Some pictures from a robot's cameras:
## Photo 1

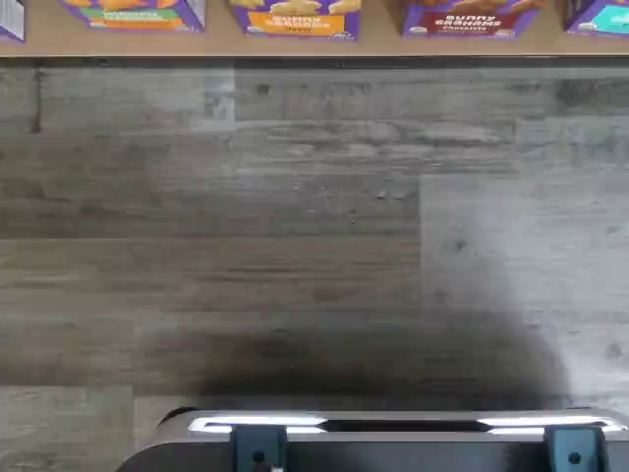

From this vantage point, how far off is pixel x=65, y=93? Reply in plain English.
The image puts pixel x=65, y=93 at a depth of 79.8 centimetres.
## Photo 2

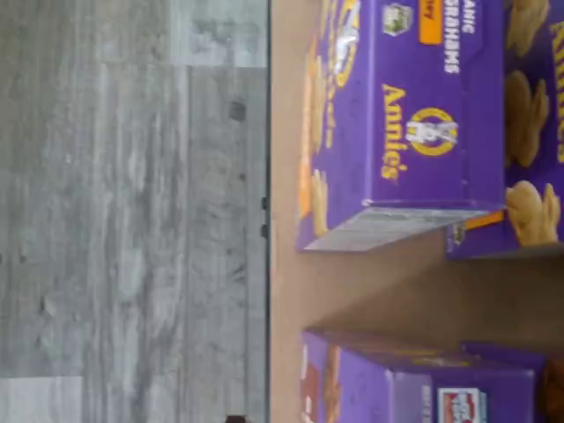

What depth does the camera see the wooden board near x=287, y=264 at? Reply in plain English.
The depth at the wooden board near x=287, y=264 is 36.2 centimetres.
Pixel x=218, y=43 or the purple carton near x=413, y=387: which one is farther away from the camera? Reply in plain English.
Depth comparison of pixel x=218, y=43 and the purple carton near x=413, y=387: the farther is pixel x=218, y=43.
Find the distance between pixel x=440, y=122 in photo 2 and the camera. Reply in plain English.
The estimated depth of pixel x=440, y=122 in photo 2 from the camera is 17.1 centimetres.
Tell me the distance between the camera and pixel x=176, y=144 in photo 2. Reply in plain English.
In camera coordinates, pixel x=176, y=144 in photo 2 has a depth of 43.3 centimetres.
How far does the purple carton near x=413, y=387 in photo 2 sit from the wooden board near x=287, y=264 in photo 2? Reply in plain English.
A string stretched from the wooden board near x=287, y=264 in photo 2 to the purple carton near x=413, y=387 in photo 2 would measure 20.8 centimetres.
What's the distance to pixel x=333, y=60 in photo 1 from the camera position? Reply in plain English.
Pixel x=333, y=60 in photo 1 is at a depth of 79.0 centimetres.
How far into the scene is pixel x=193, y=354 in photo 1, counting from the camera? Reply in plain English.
The distance from the camera to pixel x=193, y=354 in photo 1 is 79.6 centimetres.
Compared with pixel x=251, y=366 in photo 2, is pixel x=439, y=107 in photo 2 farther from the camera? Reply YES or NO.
NO
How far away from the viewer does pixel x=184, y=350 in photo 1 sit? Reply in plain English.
From where the picture was taken, pixel x=184, y=350 in photo 1 is about 79.6 centimetres away.
